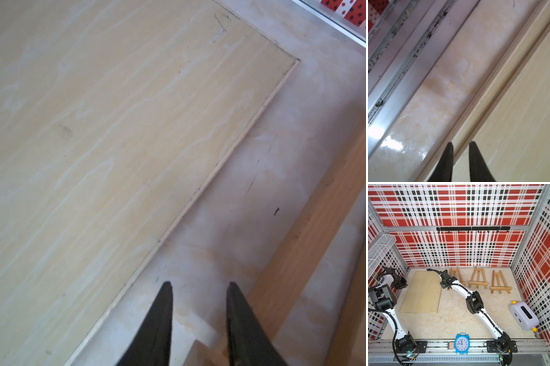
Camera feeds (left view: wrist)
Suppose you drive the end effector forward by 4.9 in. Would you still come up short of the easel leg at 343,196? no
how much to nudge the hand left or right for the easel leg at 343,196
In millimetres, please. right 94 mm
